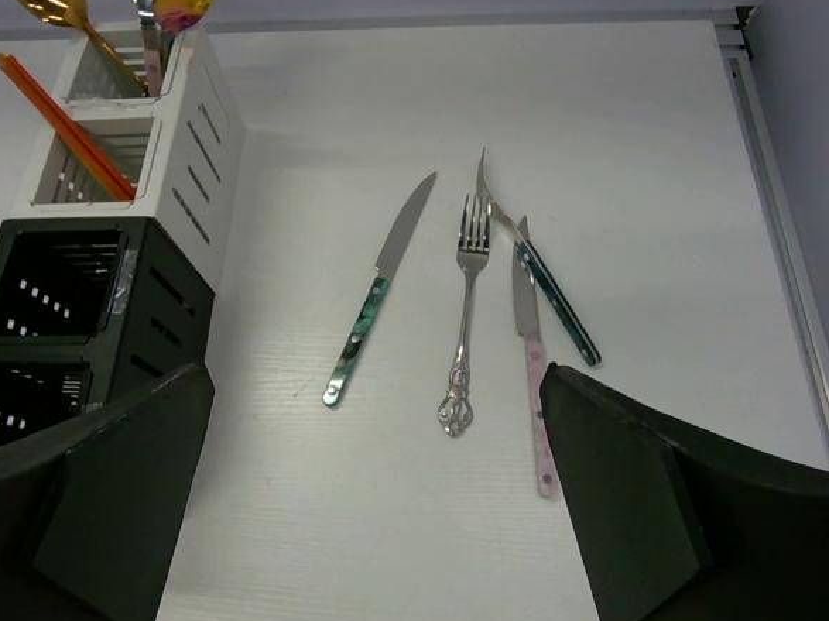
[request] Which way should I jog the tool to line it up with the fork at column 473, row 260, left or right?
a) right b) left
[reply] a
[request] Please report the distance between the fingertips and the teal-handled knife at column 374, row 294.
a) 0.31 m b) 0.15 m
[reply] a
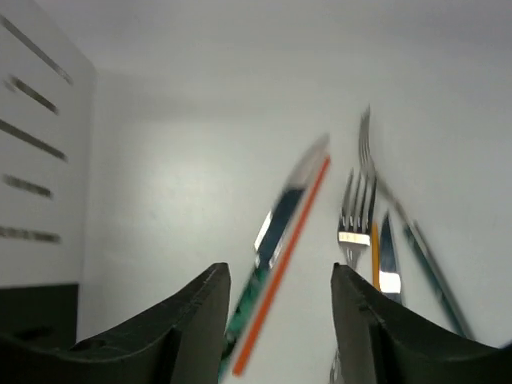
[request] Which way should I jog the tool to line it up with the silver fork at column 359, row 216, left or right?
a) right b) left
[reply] a
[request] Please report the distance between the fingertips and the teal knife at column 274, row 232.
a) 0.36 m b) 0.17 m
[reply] b
